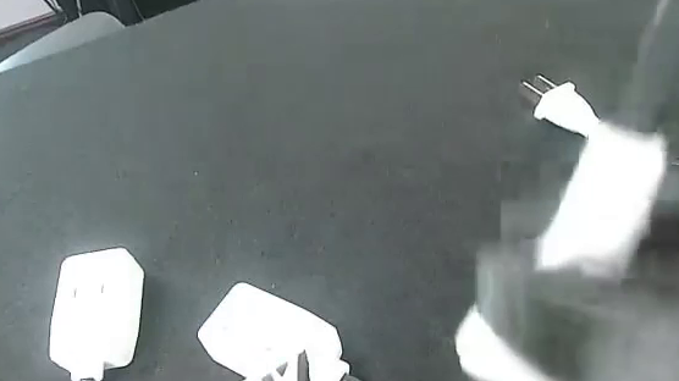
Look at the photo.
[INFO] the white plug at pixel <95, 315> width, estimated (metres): 0.034
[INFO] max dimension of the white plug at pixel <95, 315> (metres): 0.055
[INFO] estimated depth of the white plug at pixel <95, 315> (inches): 8.8
